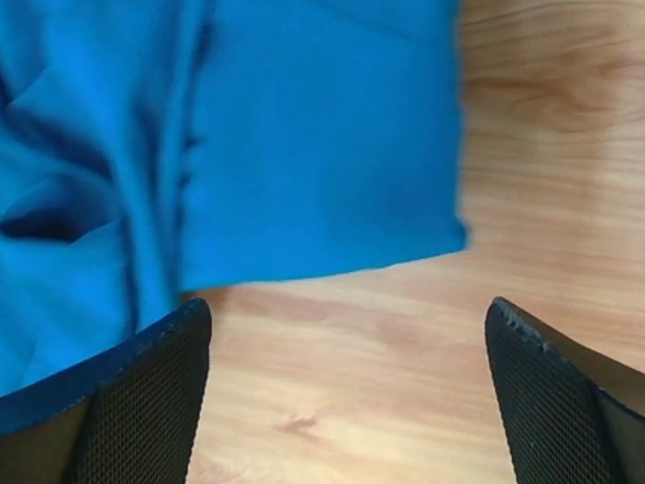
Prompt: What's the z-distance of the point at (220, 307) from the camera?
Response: 27.1 cm.

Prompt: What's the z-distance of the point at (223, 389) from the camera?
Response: 28.8 cm.

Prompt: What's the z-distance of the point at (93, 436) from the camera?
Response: 8.6 cm.

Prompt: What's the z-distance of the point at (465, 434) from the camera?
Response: 24.6 cm.

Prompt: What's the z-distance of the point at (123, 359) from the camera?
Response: 10.5 cm.

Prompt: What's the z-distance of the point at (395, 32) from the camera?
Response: 15.6 cm.

